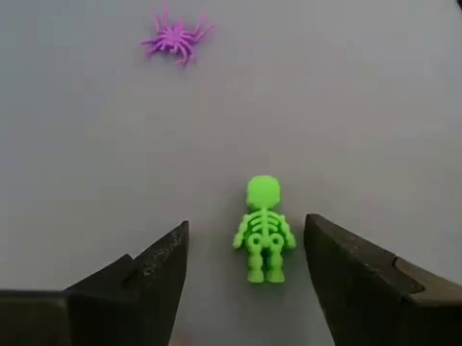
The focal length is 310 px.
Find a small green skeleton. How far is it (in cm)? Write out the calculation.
Position in the image: (264, 234)
Endpoints: (254, 282), (279, 186)
Span in the image = √((279 - 254)² + (282 - 186)²) = 99 px
Real span ≈ 3.0 cm
Depth = focal length × real span / span in the image = 310 × 3.0 / 99 = 9.4 cm
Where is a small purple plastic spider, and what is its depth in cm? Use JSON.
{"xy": [174, 41], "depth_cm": 13.1}
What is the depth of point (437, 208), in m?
0.110
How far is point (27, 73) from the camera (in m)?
0.127
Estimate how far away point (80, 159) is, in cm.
11.5
